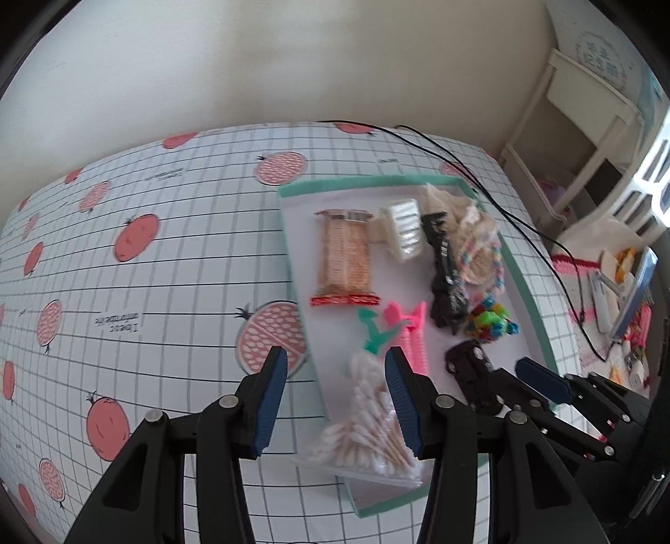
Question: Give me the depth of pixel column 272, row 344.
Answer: Around 7.9in.

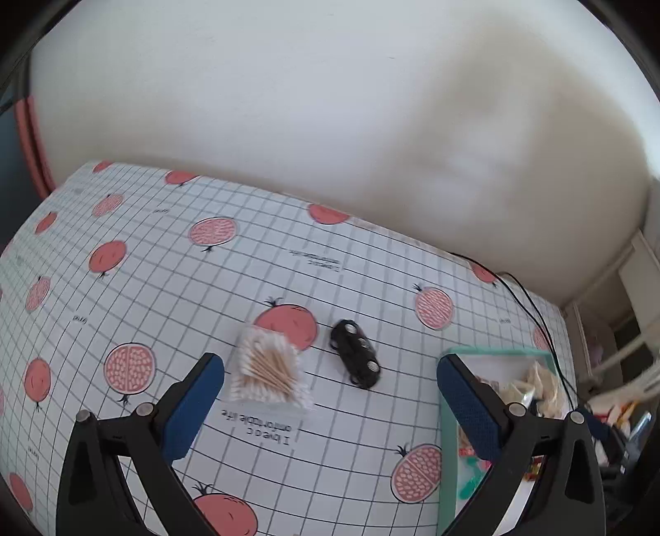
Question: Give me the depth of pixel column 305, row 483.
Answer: Around 7.0in.

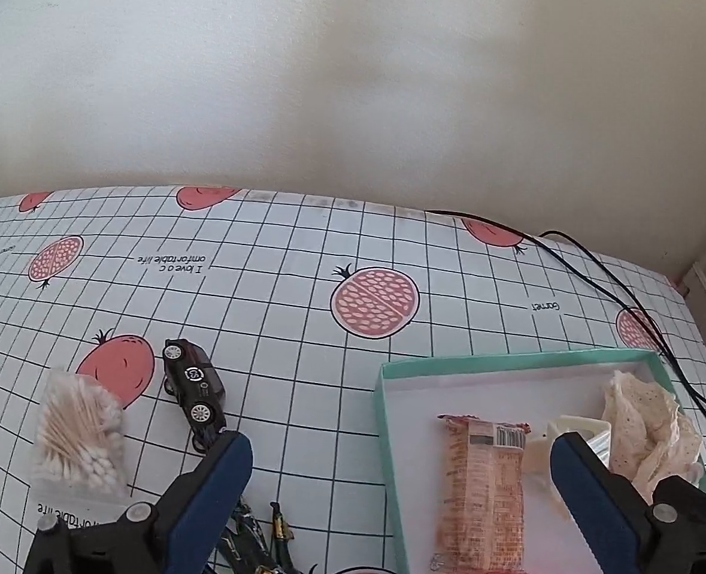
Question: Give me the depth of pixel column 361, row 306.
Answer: Around 10.5in.

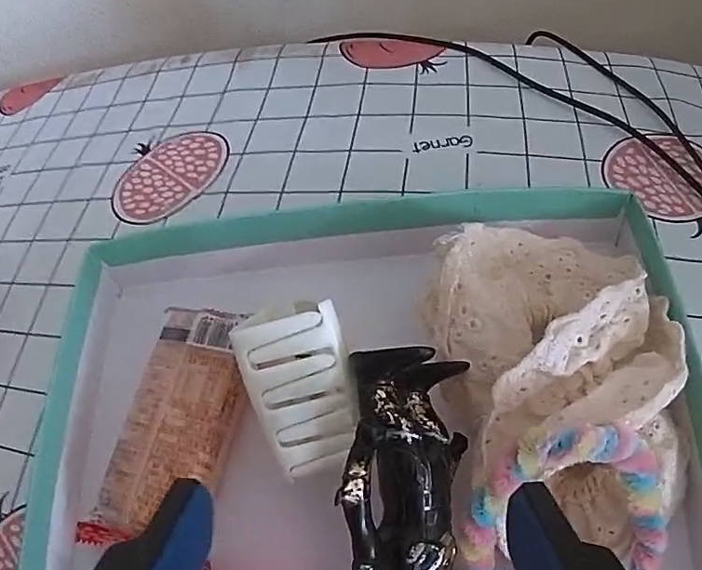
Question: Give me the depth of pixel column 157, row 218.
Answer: Around 11.1in.

